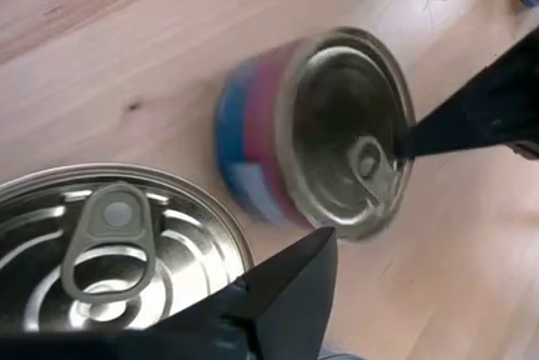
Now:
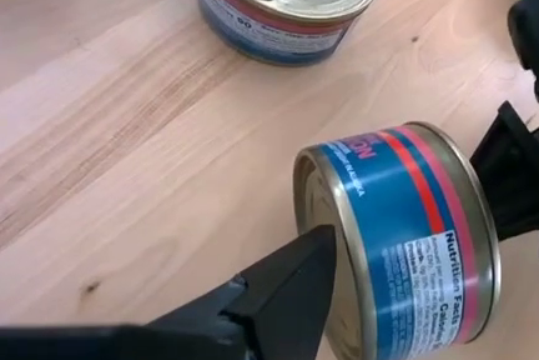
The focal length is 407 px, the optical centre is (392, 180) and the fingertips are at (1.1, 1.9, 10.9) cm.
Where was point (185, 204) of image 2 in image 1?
[222, 53]
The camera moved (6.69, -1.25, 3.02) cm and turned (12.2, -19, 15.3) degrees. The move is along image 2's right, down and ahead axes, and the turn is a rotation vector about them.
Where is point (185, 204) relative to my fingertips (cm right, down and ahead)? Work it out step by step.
Same point in image 1: (222, 53)
Lens distortion: small
Without the rotation = (222, 53) rotated by (-12.2, 19, -15.3) degrees = (355, 176)
Parallax in x = 355 - 185 = 170 px
Pixels from centre = 355 - 392 = -37 px
Depth = (focal length * move right - pixels from centre * move ahead) / parallax = (407 * 6.69 - (-37) * 3.02) / 170 = (2722.83 - (-111.74)) / 170 = 2834.57 / 170 = 16.7 cm
Right of the camera = (x - centre x) * depth / focal length = (185 - 392) * 16.7 / 407 = -8.5 cm
Down from the camera = (y - centre y) * depth / focal length = (204 - 180) * 16.7 / 407 = 1.0 cm
Offset = (right, down, depth) - fingertips = (-8.5, 1.0, 16.7) - (1.1, 1.9, 10.9) = (-9.6, -0.9, 5.8) cm
Would closing now pinch that exact spot? no
